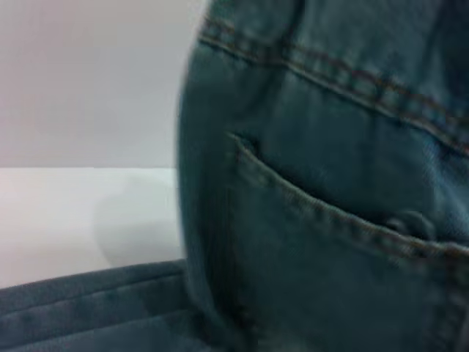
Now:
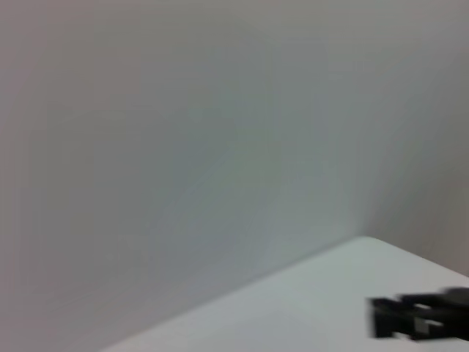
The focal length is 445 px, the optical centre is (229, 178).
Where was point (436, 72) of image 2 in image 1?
out of view
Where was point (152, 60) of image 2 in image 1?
out of view
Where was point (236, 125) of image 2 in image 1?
out of view
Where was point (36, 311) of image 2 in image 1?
out of view
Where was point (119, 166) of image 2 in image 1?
out of view
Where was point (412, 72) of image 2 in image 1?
out of view
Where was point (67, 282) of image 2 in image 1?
out of view
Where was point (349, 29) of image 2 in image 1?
out of view
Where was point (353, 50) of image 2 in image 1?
out of view
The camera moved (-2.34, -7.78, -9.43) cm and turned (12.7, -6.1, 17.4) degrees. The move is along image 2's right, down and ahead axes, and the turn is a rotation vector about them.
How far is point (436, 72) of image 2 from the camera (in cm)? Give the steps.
Same point in image 1: out of view, so can't triangulate
Depth ≈ 76.7 cm
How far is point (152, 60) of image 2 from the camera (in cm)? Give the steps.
Same point in image 1: out of view, so can't triangulate
Depth ≈ 42.5 cm
